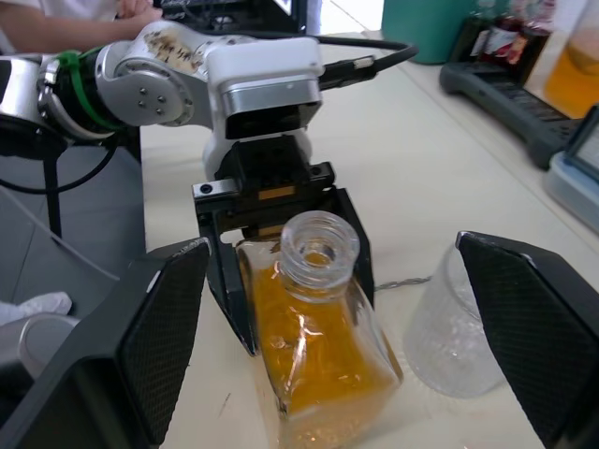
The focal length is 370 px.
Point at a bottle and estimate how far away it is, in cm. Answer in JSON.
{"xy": [329, 371], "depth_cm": 13.9}
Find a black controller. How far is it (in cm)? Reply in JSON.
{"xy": [546, 130], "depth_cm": 40.4}
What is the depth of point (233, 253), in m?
0.174
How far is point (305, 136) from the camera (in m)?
0.202
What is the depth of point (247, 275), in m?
0.162
